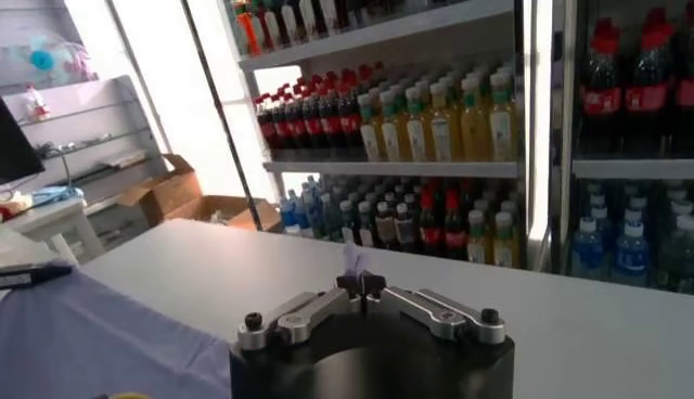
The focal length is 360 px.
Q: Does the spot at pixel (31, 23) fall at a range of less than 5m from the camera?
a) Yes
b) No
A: a
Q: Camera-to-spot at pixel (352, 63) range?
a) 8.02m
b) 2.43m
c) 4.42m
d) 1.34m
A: d
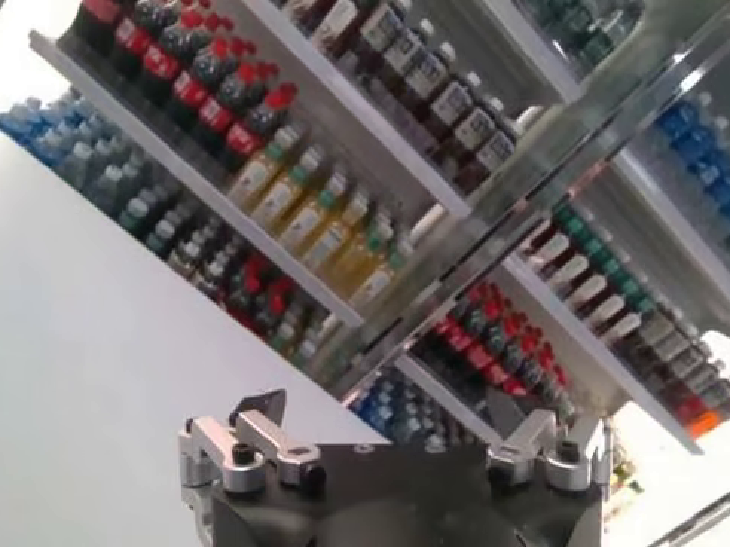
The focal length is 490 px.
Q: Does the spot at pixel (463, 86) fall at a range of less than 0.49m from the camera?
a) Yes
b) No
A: b
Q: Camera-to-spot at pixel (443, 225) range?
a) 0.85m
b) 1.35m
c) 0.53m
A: b
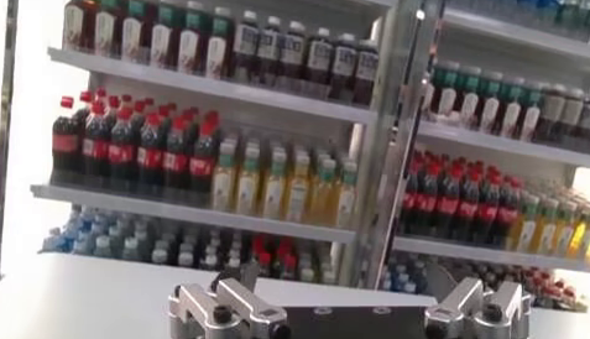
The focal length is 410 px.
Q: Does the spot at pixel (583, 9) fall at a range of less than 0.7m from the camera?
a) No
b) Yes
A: a
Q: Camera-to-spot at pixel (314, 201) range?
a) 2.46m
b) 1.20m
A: b
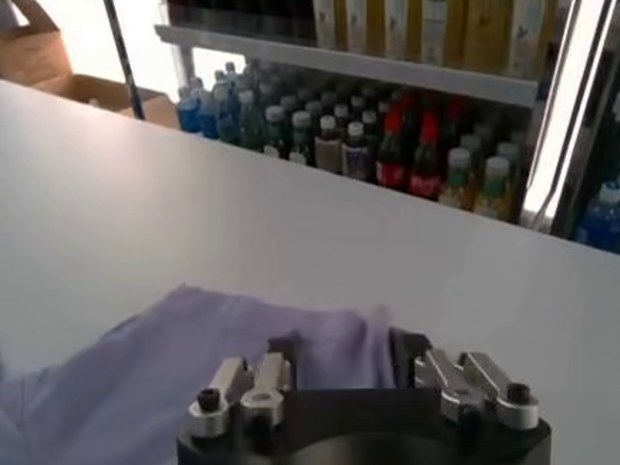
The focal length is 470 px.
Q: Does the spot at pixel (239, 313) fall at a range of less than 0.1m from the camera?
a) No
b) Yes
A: a
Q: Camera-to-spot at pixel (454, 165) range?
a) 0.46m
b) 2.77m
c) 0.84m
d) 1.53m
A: c
